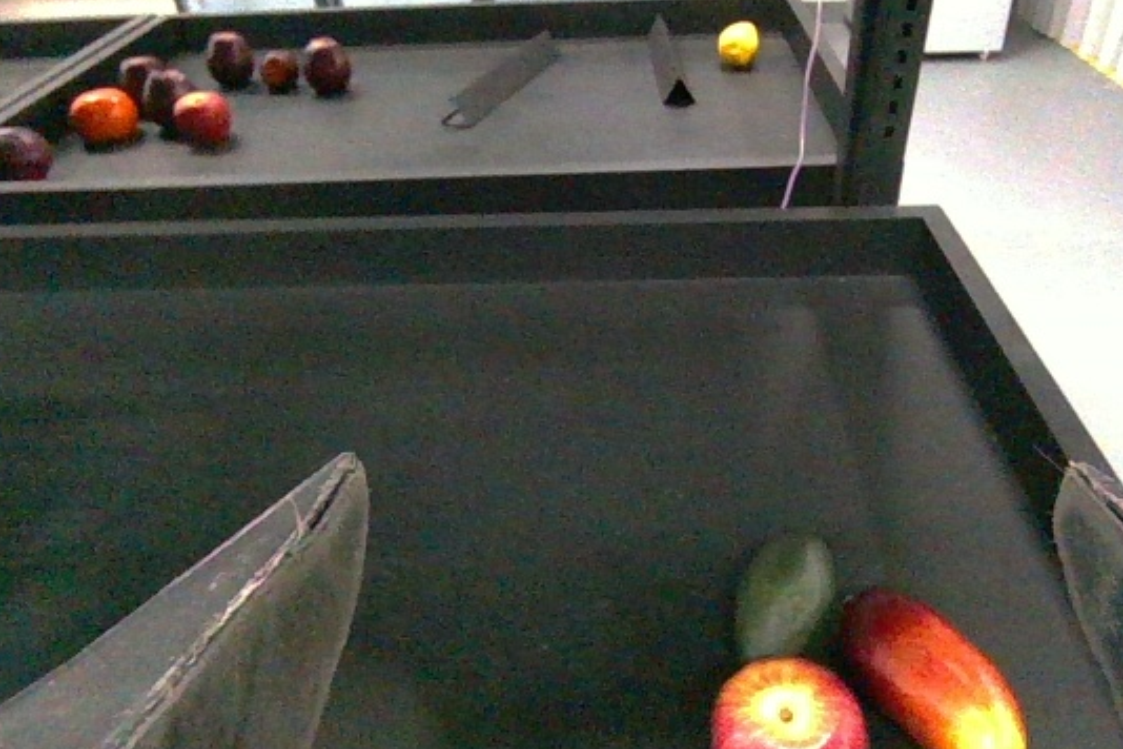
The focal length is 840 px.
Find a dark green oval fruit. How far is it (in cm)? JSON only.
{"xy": [783, 598], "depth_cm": 50.3}
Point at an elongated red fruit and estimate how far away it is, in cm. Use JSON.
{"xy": [928, 680], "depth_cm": 45.1}
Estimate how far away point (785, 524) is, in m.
0.61
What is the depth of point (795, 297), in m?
0.87
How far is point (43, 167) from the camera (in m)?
1.10
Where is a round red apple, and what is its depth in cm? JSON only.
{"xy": [789, 724], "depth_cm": 41.8}
